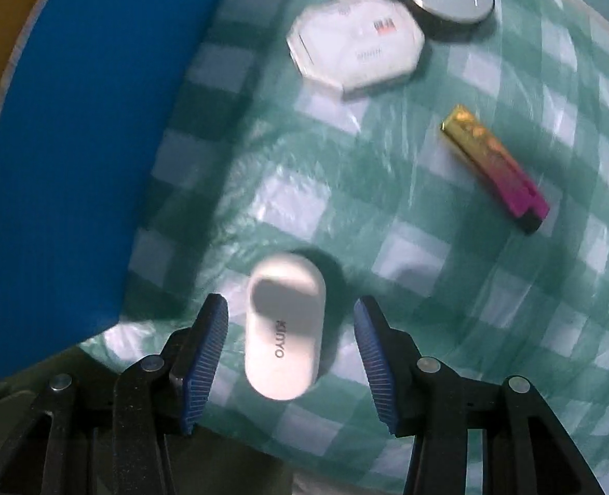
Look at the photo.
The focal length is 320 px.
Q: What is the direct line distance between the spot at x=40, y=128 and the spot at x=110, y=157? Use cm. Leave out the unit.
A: 4.8
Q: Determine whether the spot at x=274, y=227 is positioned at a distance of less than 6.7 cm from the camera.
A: no
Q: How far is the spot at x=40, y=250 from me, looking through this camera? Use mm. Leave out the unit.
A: 98
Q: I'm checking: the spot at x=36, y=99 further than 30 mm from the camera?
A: yes
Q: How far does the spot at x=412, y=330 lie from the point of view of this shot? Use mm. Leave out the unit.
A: 165
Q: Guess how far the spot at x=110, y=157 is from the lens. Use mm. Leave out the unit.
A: 128
